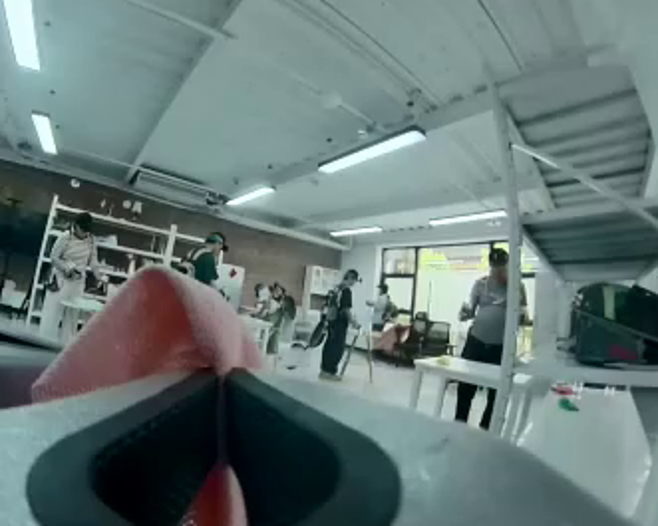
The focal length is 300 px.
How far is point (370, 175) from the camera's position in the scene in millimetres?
4097

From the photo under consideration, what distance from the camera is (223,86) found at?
230.2 cm

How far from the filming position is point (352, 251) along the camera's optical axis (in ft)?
19.761

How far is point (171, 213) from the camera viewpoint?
453.7 cm

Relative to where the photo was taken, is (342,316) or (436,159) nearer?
(436,159)

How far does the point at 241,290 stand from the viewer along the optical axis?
512.9cm

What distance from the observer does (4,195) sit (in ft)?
8.805

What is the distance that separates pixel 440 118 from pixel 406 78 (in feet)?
1.722

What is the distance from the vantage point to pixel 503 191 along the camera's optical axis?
392.2cm

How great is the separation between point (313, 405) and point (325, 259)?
244.41 inches

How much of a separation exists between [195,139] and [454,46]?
115.06 inches

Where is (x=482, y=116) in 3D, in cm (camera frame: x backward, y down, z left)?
(-246.2, -120.4, -140.0)

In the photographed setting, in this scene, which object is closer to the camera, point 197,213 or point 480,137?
point 480,137

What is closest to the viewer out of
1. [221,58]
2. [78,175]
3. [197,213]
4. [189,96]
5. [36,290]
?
[221,58]

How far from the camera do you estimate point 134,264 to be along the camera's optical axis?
4115 mm

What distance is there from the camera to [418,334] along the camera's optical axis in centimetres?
556.7

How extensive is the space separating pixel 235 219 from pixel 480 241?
4.241 metres

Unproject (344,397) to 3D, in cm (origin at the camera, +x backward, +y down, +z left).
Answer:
(-9.4, 4.2, -0.6)

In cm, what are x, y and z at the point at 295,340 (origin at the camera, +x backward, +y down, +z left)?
(-584.4, 151.0, 61.1)

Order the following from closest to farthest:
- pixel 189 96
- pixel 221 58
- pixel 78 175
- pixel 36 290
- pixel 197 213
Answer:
pixel 221 58, pixel 189 96, pixel 36 290, pixel 78 175, pixel 197 213

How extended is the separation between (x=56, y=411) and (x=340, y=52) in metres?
2.529

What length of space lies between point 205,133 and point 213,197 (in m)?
1.788
